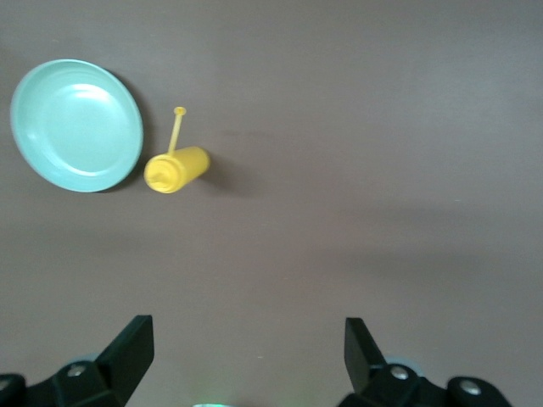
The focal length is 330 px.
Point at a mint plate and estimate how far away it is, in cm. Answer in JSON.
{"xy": [76, 125], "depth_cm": 51.6}
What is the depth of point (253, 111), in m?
0.506
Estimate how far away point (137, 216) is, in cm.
55.4
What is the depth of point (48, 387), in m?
0.102
